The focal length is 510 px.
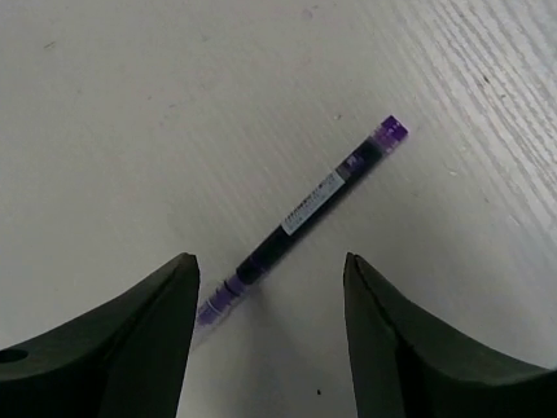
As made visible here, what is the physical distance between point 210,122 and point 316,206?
0.191 feet

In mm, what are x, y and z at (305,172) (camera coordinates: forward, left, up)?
(199, -10, 14)

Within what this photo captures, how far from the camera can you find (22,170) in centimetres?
24.3

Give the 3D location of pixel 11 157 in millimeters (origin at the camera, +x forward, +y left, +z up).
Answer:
(245, 128, 25)

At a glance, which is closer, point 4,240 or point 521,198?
point 521,198

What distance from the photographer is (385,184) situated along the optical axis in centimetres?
18.9

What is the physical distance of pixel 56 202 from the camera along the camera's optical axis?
0.782 feet

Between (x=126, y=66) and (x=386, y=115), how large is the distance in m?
0.12

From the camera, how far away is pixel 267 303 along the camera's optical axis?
0.681 feet

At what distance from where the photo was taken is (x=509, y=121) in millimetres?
174

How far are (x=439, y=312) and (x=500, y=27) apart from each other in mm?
103

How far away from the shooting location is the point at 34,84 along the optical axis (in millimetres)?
238

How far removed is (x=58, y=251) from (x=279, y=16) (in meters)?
0.15

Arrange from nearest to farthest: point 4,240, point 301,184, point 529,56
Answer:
point 529,56 → point 301,184 → point 4,240

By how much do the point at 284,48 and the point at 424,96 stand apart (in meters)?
0.06

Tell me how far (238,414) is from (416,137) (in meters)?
0.14

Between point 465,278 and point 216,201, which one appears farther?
point 216,201

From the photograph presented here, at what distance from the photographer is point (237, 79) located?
20.5cm

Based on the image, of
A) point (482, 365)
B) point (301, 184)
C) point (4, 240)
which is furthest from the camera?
point (4, 240)

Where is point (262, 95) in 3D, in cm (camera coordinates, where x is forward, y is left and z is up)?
(20.2, 0.6, 4.5)

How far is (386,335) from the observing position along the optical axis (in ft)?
0.29

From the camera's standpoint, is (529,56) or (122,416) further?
(529,56)

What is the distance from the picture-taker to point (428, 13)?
180mm
